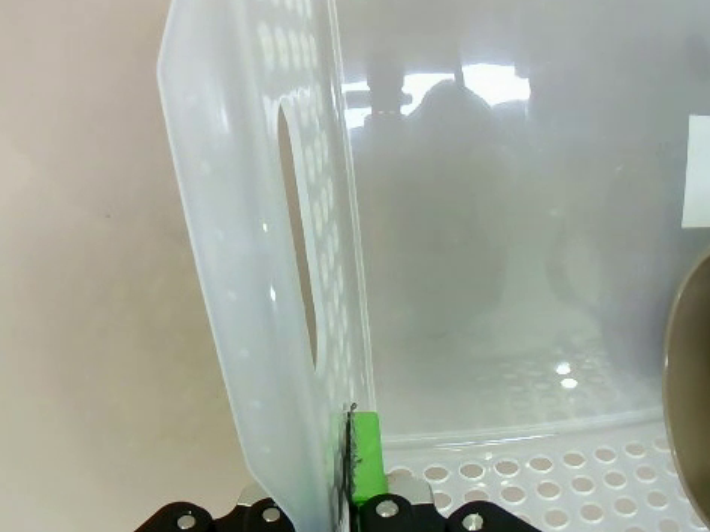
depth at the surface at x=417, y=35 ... 15 centimetres
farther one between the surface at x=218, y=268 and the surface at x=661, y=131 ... the surface at x=661, y=131
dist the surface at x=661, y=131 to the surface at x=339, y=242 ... 11 centimetres
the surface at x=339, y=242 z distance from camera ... 16 centimetres
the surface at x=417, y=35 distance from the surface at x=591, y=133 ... 6 centimetres
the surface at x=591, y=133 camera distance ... 16 centimetres
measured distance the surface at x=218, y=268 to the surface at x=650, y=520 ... 17 centimetres
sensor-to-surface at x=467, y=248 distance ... 18 centimetres
